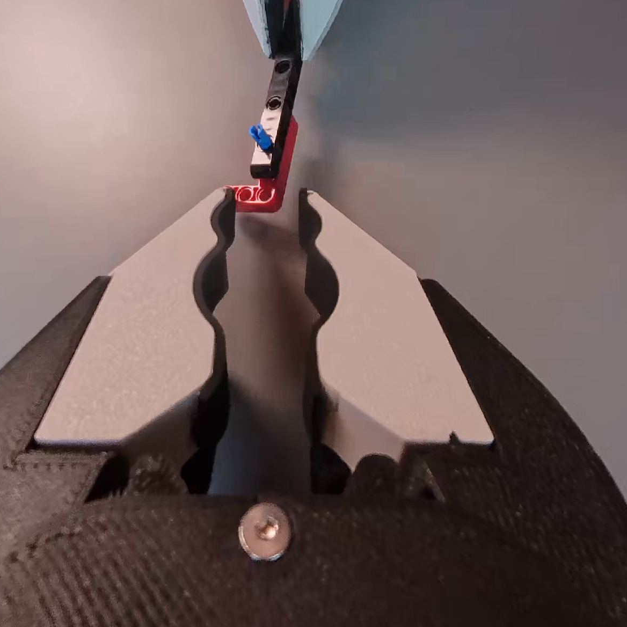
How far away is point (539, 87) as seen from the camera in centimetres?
17.7

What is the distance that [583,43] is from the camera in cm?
18.1

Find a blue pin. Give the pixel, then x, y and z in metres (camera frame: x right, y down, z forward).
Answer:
(257, 134), at (-0.019, -0.061, 0.135)

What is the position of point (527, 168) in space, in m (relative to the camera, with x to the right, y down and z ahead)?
(0.083, -0.059, 0.172)

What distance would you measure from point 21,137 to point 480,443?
20.0cm

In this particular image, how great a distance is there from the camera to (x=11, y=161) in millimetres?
161

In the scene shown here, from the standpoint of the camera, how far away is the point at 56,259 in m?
0.157

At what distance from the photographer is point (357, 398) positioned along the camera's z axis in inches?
2.93

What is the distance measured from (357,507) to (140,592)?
2.6 centimetres

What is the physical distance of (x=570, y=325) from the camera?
0.164m

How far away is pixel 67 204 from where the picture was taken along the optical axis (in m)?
0.160

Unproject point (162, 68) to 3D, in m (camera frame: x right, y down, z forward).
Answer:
(-0.068, -0.111, 0.171)

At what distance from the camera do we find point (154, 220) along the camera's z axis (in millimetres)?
162

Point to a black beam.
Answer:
(280, 100)
